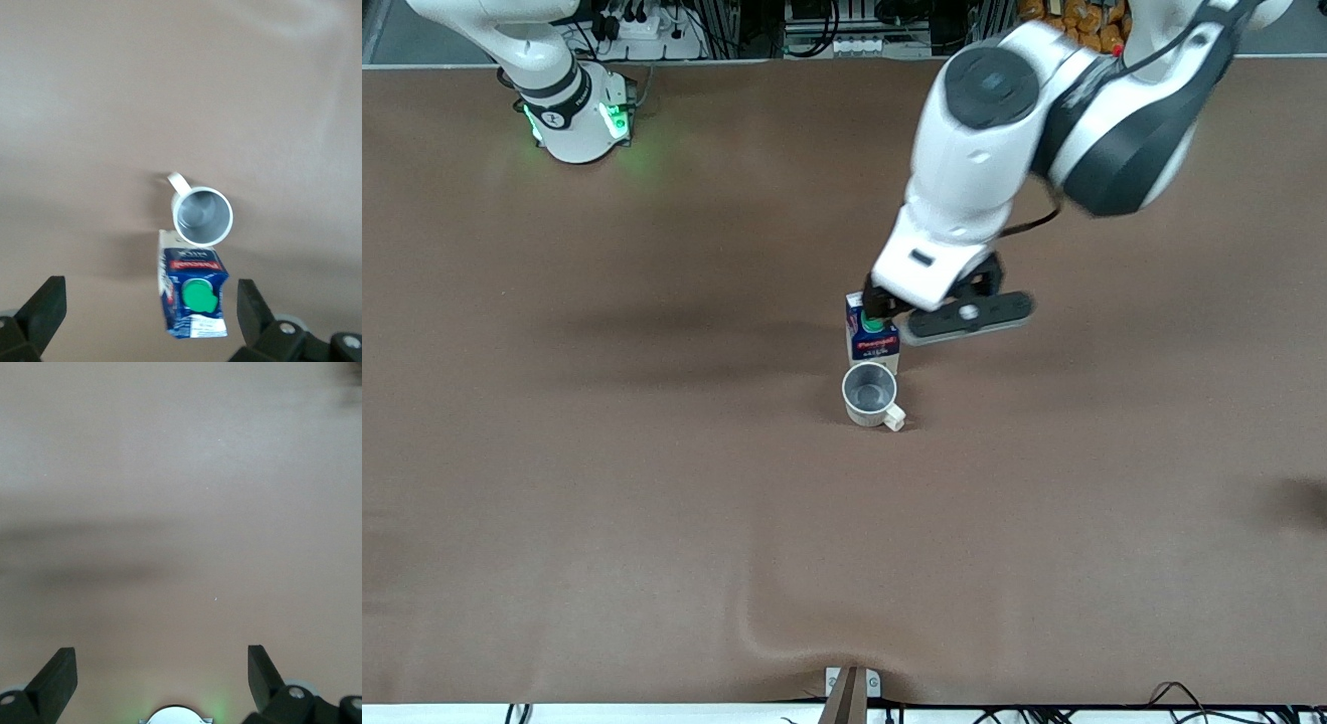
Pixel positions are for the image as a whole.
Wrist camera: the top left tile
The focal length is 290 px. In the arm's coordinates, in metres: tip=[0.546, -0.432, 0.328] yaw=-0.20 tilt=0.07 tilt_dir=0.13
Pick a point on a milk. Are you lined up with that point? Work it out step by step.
Milk: at (191, 294)
Spot straight below the gripper: (152, 208)
Error right in the picture ≈ 0.040 m
Error up in the picture ≈ -0.064 m
Picture right, in the arm's axes = (cos(yaw), sin(yaw)) = (cos(-0.20), sin(-0.20)) = (0.980, -0.199)
Picture up, in the arm's axes = (-sin(yaw), cos(yaw)) = (0.199, 0.980)
Move = error right × picture right + error up × picture up = 0.040 × (0.980, -0.199) + (-0.064) × (0.199, 0.980) = (0.026, -0.071) m
Goal = tip + move = (0.546, -0.432) + (0.026, -0.071) = (0.572, -0.503) m
Length of the move = √(0.026² + (-0.071)²) = 0.076 m
Lined up (within 0.02 m)? 0.076 ≥ 0.02, so no
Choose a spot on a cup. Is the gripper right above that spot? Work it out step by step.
Cup: at (203, 217)
Spot straight below the gripper: (152, 208)
Error right in the picture ≈ 0.085 m
Error up in the picture ≈ -0.018 m
Picture right, in the arm's axes = (cos(yaw), sin(yaw)) = (cos(-0.20), sin(-0.20)) = (0.980, -0.199)
Picture up, in the arm's axes = (-sin(yaw), cos(yaw)) = (0.199, 0.980)
Move = error right × picture right + error up × picture up = 0.085 × (0.980, -0.199) + (-0.018) × (0.199, 0.980) = (0.080, -0.035) m
Goal = tip + move = (0.546, -0.432) + (0.080, -0.035) = (0.626, -0.467) m
Length of the move = √(0.080² + (-0.035)²) = 0.087 m
Lined up (within 0.02 m)? 0.087 ≥ 0.02, so no
